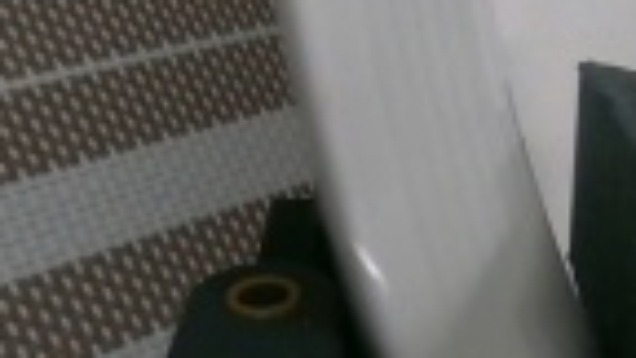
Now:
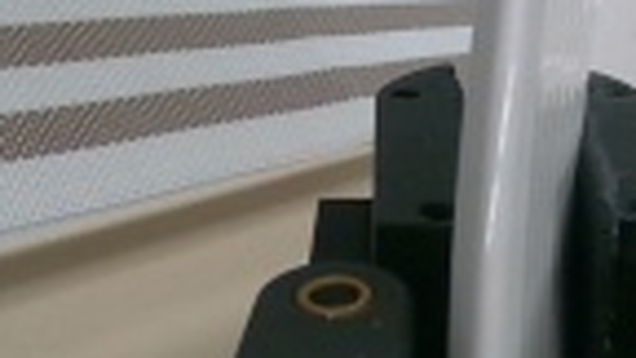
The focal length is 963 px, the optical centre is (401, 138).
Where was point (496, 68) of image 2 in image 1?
moved
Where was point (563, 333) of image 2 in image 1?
on the gripper
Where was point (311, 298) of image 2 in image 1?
on the gripper
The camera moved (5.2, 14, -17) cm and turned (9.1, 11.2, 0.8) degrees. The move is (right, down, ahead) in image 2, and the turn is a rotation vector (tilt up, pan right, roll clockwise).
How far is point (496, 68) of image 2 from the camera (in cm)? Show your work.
Match in image 1: it moved, so can't triangulate
Depth ≈ 7.5 cm
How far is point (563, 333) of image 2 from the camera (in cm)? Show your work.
Match in image 1: it moves with the camera, so can't triangulate
Depth ≈ 8.8 cm
